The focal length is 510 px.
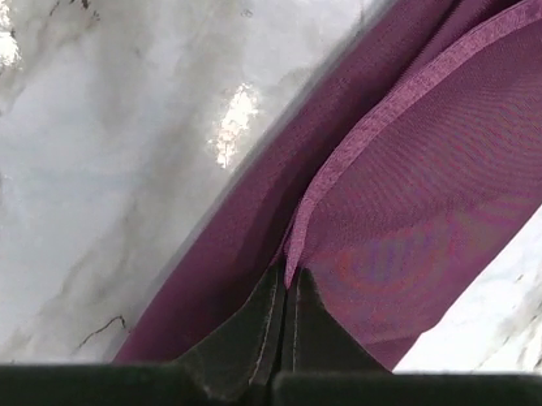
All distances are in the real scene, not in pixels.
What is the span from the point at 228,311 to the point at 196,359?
75 mm

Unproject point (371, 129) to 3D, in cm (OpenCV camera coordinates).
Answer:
(2.8, -2.1, 14.2)

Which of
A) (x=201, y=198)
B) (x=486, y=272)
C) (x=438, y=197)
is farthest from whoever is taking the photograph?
(x=486, y=272)

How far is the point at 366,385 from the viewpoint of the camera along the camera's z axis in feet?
0.105

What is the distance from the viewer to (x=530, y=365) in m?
0.219

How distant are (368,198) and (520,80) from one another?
6.0 centimetres

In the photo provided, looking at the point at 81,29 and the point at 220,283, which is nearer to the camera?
the point at 81,29

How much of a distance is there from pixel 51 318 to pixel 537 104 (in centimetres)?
15.7

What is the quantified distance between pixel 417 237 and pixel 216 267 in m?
0.067

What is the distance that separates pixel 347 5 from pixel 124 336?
10.9 centimetres

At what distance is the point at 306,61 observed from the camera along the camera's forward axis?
133 millimetres

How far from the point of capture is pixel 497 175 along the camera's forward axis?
0.535ft

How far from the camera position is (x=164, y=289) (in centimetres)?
14.5

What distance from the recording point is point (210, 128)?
0.132m

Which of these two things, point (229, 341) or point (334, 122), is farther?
point (334, 122)

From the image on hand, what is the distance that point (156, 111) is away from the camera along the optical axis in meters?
0.126

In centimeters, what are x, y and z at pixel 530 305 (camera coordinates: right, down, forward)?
(10.8, 4.2, 20.2)

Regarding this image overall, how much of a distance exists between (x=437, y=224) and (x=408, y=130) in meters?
0.037

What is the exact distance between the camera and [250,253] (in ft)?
0.487

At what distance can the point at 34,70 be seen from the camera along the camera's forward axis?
11.5 centimetres

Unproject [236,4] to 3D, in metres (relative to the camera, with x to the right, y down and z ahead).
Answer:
(-0.008, -0.047, 0.122)

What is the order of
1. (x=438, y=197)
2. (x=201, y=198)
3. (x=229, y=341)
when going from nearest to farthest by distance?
(x=229, y=341)
(x=201, y=198)
(x=438, y=197)
